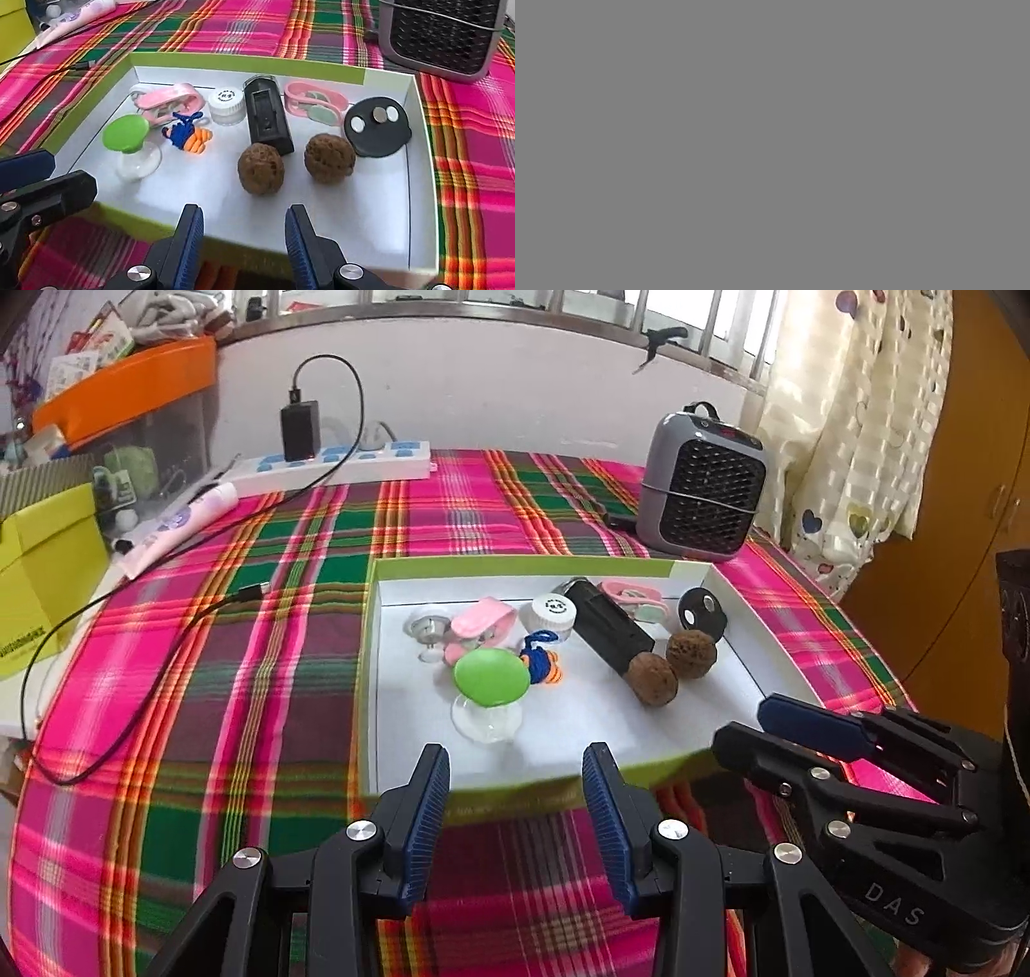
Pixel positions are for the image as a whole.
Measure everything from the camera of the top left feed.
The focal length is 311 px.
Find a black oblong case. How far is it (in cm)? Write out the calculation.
Location: (267, 121)
Edge pixels: (248, 121), (285, 112)
Size in pixels = √((285 - 248)² + (121 - 112)²) = 38 px
Real size ≈ 2.5 cm
Depth = focal length × real size / size in pixels = 311 × 2.5 / 38 = 20.5 cm
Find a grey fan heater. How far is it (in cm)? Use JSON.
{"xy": [443, 2], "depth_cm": 19.5}
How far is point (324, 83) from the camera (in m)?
0.221
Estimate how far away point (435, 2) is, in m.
0.200
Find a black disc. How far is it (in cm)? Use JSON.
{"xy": [378, 126], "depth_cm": 18.6}
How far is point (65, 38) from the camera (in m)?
0.405
